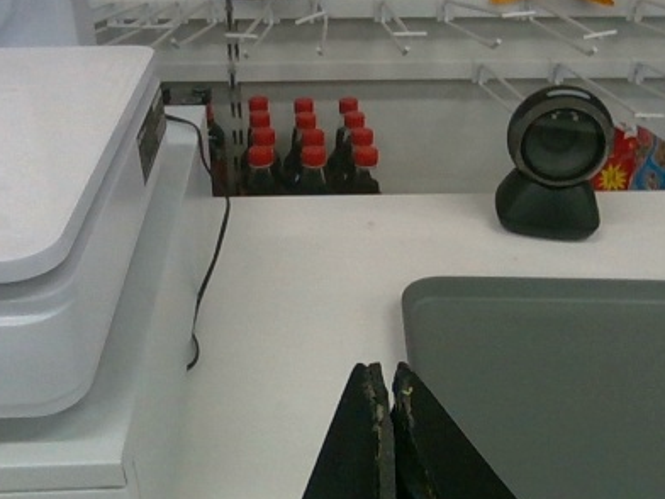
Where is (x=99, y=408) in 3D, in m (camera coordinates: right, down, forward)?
(-0.101, 0.069, 0.296)

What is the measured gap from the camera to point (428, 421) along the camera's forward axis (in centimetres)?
8.5

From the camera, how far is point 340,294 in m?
0.563

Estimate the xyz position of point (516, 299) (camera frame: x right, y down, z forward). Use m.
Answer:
(0.147, 0.040, 0.552)

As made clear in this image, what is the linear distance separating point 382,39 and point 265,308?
2.140 feet

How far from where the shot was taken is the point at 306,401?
455 mm

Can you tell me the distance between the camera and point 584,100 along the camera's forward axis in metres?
0.595

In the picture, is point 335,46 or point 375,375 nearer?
point 375,375

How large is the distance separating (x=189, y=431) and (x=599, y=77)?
3.114ft

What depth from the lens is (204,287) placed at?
1.779 feet

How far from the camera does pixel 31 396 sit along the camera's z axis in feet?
0.860

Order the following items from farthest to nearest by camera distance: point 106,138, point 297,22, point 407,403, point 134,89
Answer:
point 297,22 → point 134,89 → point 106,138 → point 407,403

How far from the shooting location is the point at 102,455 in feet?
0.905

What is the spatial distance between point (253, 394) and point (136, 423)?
0.161 metres

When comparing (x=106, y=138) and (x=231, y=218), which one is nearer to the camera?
(x=106, y=138)

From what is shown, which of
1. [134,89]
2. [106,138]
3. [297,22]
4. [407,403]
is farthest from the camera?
[297,22]

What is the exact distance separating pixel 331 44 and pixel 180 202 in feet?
2.193

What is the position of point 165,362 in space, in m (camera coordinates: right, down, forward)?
(-0.092, 0.062, 0.376)

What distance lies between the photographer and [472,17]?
1.053 m

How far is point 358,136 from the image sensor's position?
0.928 metres

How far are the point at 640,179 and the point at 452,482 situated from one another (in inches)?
40.07

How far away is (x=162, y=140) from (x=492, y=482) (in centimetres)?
43.5

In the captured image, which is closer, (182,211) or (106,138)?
(106,138)
